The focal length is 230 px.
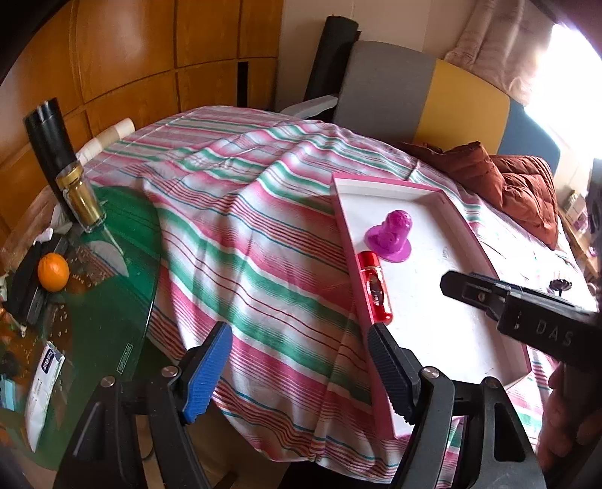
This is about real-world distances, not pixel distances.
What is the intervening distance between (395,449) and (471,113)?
1096mm

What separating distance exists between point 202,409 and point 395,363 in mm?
75

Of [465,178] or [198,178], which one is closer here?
[198,178]

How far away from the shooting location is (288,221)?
268mm

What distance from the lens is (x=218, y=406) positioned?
153 millimetres

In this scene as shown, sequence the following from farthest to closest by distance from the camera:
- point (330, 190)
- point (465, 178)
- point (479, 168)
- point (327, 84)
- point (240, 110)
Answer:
point (327, 84)
point (240, 110)
point (465, 178)
point (479, 168)
point (330, 190)

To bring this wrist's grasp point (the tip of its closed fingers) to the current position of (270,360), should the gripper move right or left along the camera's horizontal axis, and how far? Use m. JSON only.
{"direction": "left", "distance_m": 0.021}

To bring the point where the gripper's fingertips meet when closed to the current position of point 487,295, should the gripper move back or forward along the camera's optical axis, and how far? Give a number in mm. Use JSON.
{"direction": "back", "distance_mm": 31}

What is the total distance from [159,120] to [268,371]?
911 millimetres

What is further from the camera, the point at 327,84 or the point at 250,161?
the point at 327,84

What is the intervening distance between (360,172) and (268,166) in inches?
6.00

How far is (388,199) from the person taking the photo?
30.8cm

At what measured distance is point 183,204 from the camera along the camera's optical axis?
27.7 centimetres

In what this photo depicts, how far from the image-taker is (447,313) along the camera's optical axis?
199 millimetres

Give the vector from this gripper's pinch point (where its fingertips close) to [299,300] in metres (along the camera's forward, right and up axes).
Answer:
(0.070, 0.001, 0.002)

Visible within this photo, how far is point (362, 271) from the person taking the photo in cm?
19.6

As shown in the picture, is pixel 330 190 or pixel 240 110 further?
pixel 240 110

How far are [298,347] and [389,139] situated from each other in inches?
39.28

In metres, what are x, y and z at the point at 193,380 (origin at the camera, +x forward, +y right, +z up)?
(0.067, -0.037, -0.041)

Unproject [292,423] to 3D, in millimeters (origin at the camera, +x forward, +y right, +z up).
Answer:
(141, -5, -119)

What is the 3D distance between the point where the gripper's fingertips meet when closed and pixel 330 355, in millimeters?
61

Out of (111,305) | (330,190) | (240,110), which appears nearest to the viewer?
(111,305)

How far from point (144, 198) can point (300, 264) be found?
0.818 ft

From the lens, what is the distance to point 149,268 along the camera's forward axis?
207 mm

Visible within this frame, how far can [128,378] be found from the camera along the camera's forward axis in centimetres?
14.0

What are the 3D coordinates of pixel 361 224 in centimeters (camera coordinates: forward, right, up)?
(26.7, 7.4, 4.6)

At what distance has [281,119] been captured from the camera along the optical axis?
511 millimetres
